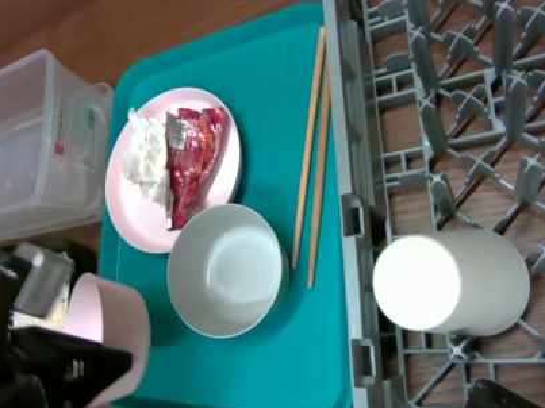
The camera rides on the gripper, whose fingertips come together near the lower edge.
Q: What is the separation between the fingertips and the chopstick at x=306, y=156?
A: about 34.5 centimetres
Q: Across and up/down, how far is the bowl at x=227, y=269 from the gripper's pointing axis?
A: left: 2.7 centimetres / down: 13.6 centimetres
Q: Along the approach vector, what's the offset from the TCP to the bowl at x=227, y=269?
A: about 31.4 centimetres
